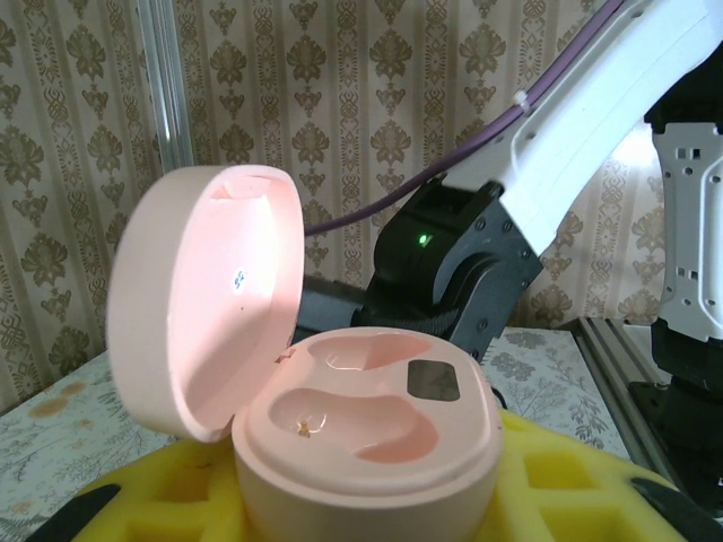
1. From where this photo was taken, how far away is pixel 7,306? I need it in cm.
54.0cm, roughly.
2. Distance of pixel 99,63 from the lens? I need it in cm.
Roughly 65.5cm.
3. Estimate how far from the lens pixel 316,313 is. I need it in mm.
I'd estimate 206mm.
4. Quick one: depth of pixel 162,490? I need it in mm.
Its depth is about 62mm.
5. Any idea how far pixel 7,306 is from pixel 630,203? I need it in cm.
Approximately 88.5cm.
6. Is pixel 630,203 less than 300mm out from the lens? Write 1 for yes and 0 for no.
0
